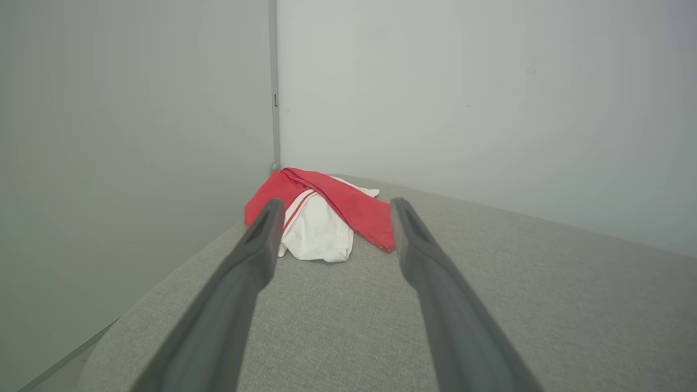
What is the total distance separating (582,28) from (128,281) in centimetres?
107.1

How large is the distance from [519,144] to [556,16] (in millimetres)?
269

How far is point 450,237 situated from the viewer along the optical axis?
0.384 m

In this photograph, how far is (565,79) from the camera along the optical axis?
545 millimetres

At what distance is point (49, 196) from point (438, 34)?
80.7 centimetres

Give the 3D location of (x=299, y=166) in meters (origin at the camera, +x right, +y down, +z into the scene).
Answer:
(-0.158, -0.072, 0.904)

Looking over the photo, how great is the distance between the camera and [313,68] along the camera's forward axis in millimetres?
762

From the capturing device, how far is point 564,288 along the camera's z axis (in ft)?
0.998

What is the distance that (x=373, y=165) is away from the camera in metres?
0.795

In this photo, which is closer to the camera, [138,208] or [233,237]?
[233,237]

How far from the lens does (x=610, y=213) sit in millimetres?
590

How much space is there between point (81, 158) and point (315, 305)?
0.470 m

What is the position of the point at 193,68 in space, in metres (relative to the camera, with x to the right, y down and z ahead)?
(-0.330, -0.257, 0.568)

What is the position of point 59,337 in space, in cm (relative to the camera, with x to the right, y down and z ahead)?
(-51.5, 27.2, 44.3)

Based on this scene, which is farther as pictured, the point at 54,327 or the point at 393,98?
the point at 393,98

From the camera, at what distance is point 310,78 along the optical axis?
0.776 meters

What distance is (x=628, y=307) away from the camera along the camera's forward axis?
0.922ft

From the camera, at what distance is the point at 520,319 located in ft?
0.859

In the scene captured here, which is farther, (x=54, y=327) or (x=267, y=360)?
(x=54, y=327)

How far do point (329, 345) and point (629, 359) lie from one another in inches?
11.01

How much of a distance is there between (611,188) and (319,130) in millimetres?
750

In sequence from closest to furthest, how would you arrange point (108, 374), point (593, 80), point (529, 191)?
point (108, 374)
point (593, 80)
point (529, 191)

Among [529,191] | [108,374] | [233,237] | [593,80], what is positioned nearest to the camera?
[108,374]
